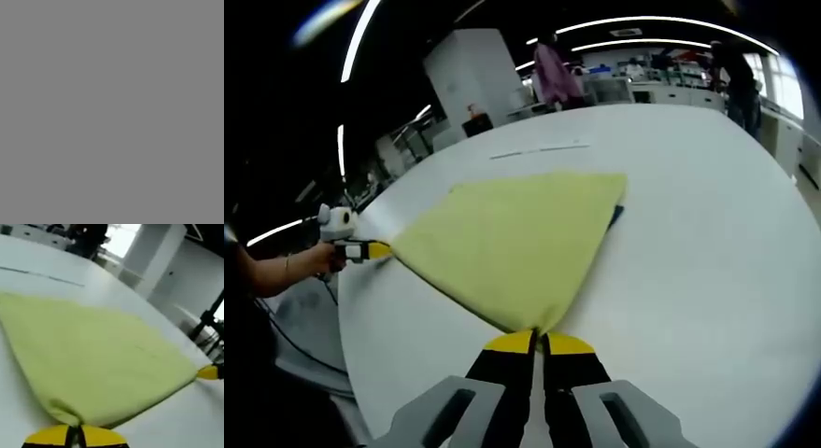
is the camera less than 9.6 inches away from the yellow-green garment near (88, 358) yes
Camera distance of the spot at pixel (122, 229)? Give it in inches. 196 inches
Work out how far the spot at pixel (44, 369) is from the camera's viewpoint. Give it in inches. 6 inches
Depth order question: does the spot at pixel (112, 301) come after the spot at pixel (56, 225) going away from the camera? no
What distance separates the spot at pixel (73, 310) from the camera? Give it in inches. 11 inches
